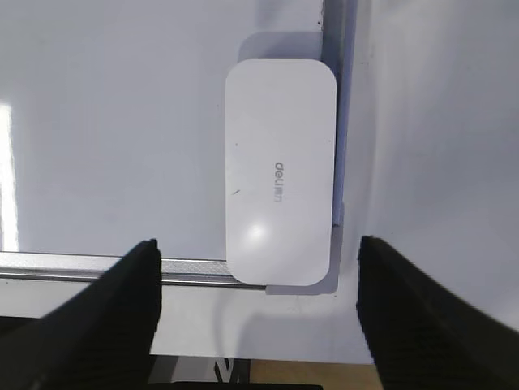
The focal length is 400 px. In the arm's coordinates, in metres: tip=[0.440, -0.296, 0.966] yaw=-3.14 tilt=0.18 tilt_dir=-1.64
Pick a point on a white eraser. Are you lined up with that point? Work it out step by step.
White eraser: pixel (280, 171)
Spot straight below the gripper: (251, 180)
Offset right in the image ≈ 0.016 m
Offset up in the image ≈ 0.006 m
Image right, in the arm's axes = (cos(yaw), sin(yaw)) = (cos(-3.14), sin(-3.14)) = (-1.000, -0.002)
Image up, in the arm's axes = (-sin(yaw), cos(yaw)) = (0.002, -1.000)
Move = offset right × image right + offset up × image up = 0.016 × (-1.000, -0.002) + 0.006 × (0.002, -1.000) = (-0.016, -0.006) m
Goal = tip + move = (0.440, -0.296) + (-0.016, -0.006) = (0.424, -0.302) m
Length of the move = √((-0.016)² + (-0.006)²) = 0.017 m
Lined up (within 0.02 m)? 0.017 < 0.02, so yes
